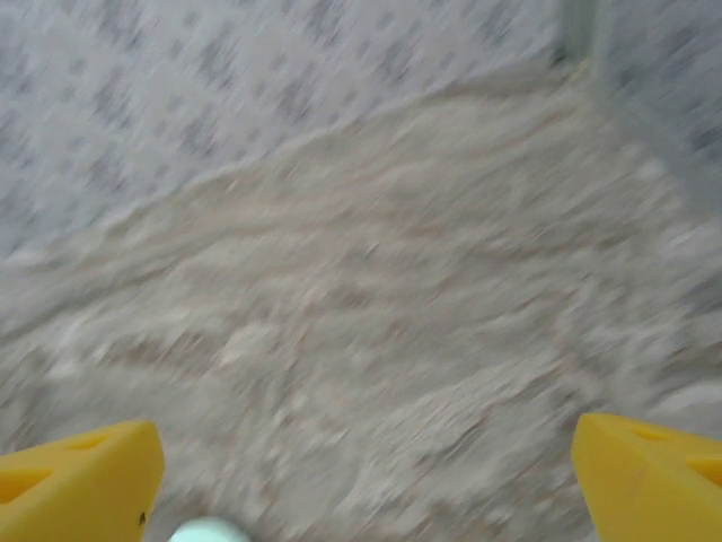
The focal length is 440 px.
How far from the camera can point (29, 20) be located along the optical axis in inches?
14.91

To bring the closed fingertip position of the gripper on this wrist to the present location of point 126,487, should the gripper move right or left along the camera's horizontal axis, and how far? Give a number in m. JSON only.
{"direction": "left", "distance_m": 0.045}

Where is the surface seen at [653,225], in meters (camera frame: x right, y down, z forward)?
(0.208, -0.033, 0.312)

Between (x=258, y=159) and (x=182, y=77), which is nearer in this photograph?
(x=182, y=77)

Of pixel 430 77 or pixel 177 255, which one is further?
pixel 430 77

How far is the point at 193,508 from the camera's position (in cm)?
28.1

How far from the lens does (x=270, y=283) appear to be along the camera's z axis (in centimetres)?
37.9

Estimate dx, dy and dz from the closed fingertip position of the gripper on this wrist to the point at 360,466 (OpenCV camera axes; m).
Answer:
(-0.002, 0.084, 0.175)

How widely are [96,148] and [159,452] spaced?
0.481 metres

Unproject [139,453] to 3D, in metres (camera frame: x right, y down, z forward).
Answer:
(-0.044, 0.036, 0.086)

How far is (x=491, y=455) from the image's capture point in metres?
0.253

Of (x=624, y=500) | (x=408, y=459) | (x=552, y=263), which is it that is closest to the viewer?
(x=624, y=500)

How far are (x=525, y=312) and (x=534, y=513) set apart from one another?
123 mm

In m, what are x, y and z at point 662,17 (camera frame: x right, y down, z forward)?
(0.261, -0.221, 0.380)

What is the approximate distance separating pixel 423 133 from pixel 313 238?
0.160m

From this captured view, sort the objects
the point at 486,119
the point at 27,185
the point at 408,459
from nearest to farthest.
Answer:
the point at 408,459, the point at 486,119, the point at 27,185

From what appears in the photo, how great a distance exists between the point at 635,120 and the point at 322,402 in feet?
1.171

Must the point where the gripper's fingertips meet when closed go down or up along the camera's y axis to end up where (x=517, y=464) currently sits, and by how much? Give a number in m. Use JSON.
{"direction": "down", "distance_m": 0.073}

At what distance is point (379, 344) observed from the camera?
0.315 metres

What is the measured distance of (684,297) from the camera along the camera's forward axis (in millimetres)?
276

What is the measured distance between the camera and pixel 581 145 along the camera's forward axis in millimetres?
378

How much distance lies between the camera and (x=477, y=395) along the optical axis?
275 millimetres

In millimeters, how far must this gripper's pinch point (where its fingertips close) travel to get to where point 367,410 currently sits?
204

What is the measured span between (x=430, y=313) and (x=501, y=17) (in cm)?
34.6

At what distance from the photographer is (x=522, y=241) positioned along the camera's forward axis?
335 millimetres

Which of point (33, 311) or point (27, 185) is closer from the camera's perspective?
point (33, 311)

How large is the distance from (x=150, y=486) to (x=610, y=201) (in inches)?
13.83
